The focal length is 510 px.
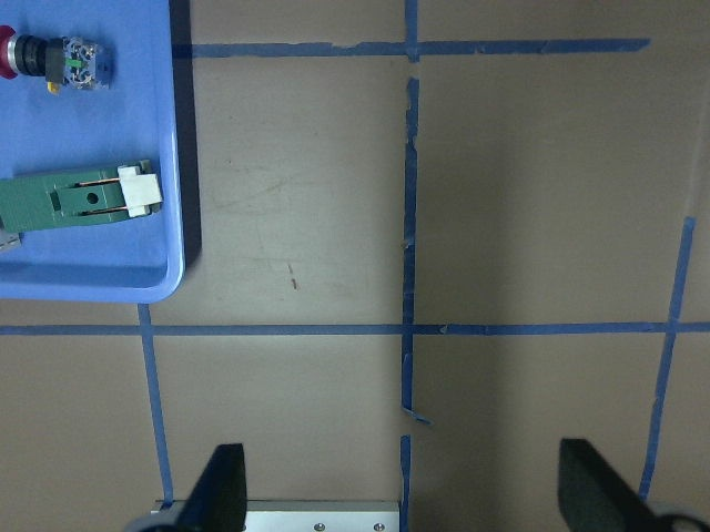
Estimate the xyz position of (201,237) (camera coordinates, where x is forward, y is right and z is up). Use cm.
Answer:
(44.8, -13.8, 2.4)

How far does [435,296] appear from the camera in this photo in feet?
1.515

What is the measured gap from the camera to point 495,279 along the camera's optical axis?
1.498 ft

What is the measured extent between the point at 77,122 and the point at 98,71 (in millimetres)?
49

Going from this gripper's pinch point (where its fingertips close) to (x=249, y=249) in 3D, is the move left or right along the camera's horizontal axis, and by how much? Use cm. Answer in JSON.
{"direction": "left", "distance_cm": 10.9}

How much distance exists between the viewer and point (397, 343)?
0.475 metres

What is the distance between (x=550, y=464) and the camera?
0.511 m

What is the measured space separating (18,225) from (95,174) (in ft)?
0.278

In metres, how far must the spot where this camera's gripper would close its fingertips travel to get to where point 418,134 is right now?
0.312

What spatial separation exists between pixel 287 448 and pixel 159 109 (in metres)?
0.333

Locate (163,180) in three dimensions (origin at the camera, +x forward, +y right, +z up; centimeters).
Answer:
(41.1, -15.7, 6.8)

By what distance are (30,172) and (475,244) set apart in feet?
1.262

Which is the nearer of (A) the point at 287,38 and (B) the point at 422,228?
(A) the point at 287,38

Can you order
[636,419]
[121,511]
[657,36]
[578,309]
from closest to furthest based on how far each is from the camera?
[657,36] < [578,309] < [636,419] < [121,511]

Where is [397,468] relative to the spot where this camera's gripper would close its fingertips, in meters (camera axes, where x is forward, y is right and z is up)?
(0.353, 0.026, -0.145)

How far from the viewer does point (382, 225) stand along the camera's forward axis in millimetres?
444

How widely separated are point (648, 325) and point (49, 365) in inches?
22.01

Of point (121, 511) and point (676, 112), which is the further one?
point (121, 511)

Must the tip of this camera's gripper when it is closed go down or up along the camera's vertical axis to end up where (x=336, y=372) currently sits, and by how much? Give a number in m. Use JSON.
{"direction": "down", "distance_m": 0.043}

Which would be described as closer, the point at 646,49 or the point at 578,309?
the point at 646,49

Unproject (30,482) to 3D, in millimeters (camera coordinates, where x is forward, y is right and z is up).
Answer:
(524, -338, -224)

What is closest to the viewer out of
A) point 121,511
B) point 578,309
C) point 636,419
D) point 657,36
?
point 657,36

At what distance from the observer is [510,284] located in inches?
18.02

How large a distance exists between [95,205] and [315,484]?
1.103 feet

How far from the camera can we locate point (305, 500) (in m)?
0.526

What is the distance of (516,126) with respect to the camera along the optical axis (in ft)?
1.375

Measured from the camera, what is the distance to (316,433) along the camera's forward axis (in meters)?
0.503
